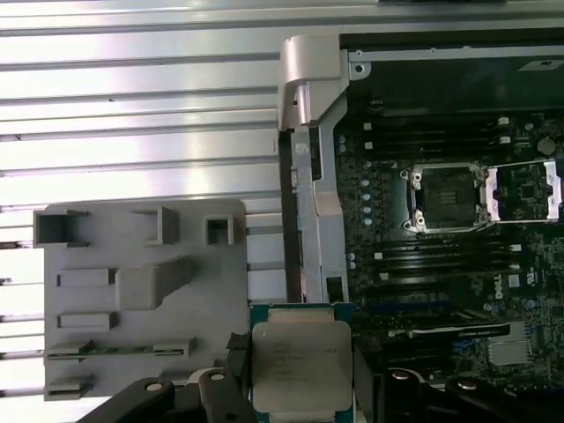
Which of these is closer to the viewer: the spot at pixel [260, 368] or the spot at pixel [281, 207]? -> the spot at pixel [260, 368]
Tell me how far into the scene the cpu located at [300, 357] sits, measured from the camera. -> 0.143 m
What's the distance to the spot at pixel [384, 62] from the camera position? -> 0.234 m
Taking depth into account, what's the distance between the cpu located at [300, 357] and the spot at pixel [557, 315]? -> 0.380 m
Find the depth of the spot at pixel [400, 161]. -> 0.378 m
